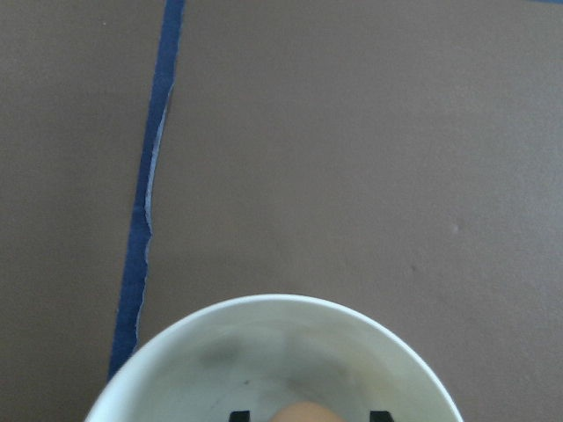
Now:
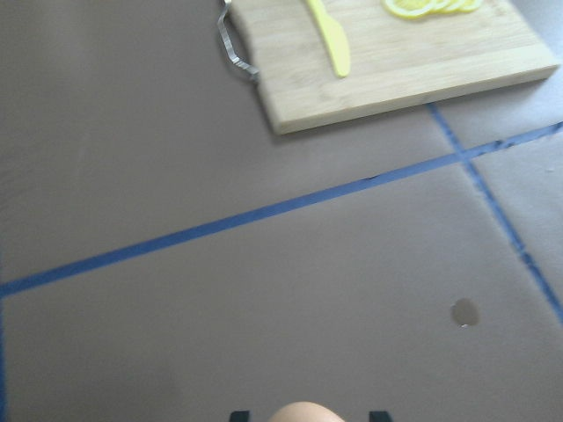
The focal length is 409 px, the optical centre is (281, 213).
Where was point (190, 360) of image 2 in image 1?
[323, 164]
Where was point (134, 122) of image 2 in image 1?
out of view
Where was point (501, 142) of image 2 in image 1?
out of view
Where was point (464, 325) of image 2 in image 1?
out of view
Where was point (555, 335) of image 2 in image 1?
out of view
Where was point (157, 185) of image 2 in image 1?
out of view
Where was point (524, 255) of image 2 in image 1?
out of view
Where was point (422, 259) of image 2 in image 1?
out of view
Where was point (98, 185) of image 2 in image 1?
out of view
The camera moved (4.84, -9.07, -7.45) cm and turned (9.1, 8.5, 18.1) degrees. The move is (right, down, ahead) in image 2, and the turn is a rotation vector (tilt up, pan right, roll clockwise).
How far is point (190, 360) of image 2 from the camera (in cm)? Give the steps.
Match in image 1: (323, 164)
Lens distortion: small
Without the rotation = (323, 164) rotated by (-9.1, -8.5, -18.1) degrees = (256, 227)
Shift in y = 227 − 360 = -133 px
Pixels from centre = 227 − 213 = 14 px
Depth = (focal length × move down − pixels from centre × move ahead) / shift = (409 × (-9.07) − 14 × (-7.45)) / (-133) = (-3709.63 − (-104.3)) / (-133) = -3605.33 / (-133) = 27.1 cm
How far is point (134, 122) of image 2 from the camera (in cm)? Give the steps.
Match in image 1: out of view, so can't triangulate
Depth by eye ≈ 34.3 cm
